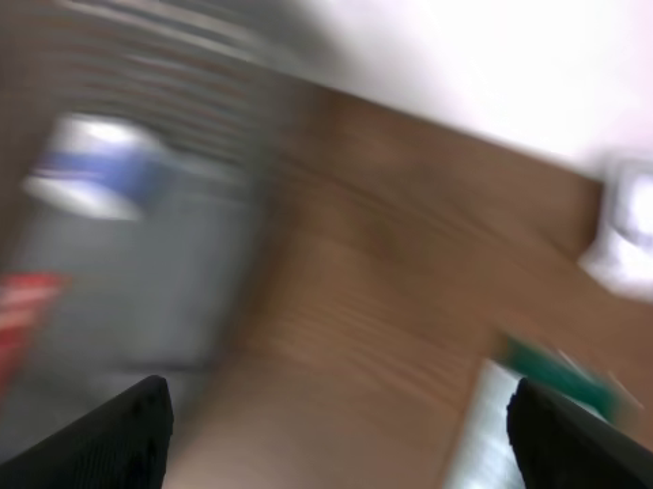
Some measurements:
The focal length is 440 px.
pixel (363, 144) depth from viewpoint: 22.9 in.
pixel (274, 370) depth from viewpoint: 18.8 in.
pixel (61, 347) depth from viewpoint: 17.8 in.
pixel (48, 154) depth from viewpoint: 18.1 in.
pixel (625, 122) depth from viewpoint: 19.1 in.
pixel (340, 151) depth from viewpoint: 22.7 in.
